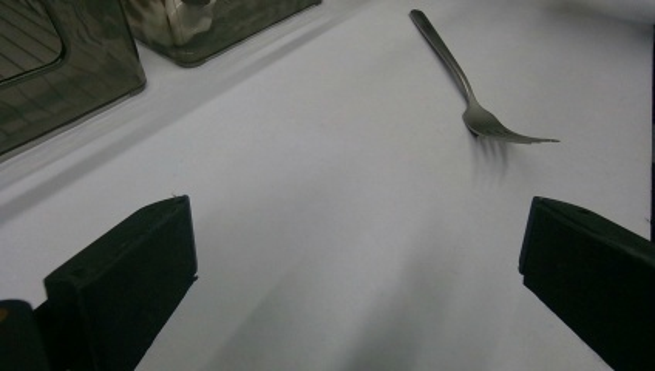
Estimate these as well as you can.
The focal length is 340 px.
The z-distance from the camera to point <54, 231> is 13.3 centimetres.
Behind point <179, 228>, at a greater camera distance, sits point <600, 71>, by 19.6 centimetres.
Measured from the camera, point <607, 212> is 17.6 centimetres away.
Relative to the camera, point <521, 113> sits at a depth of 22.2 centimetres.
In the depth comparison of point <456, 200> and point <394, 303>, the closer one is point <394, 303>.
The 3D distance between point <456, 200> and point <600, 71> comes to 21.2 centimetres.
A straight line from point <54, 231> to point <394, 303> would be 13.9 centimetres long.
